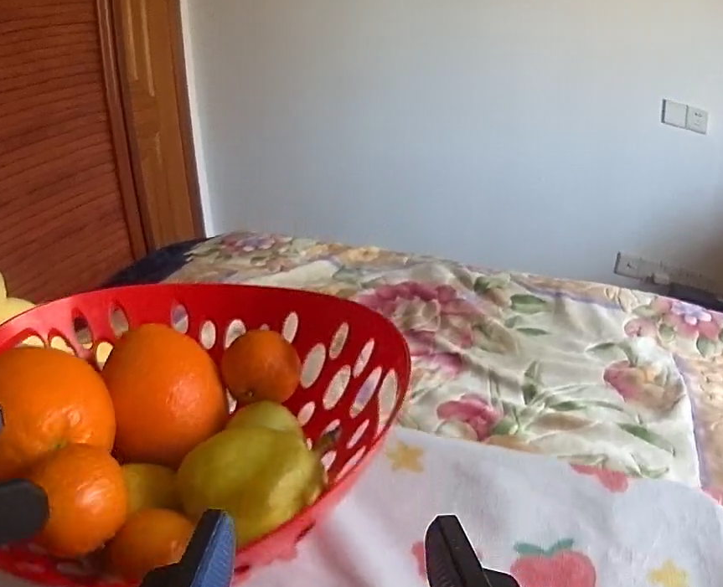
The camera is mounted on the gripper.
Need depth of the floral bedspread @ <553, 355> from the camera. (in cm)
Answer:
90.5 centimeters
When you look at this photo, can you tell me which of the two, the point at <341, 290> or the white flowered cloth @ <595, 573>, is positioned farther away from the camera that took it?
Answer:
the point at <341, 290>
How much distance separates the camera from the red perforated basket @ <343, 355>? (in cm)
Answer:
28.4 centimeters
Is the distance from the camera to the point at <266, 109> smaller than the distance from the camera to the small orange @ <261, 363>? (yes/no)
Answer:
no
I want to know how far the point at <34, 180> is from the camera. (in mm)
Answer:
891 millimeters
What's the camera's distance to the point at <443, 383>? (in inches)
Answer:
32.6 inches
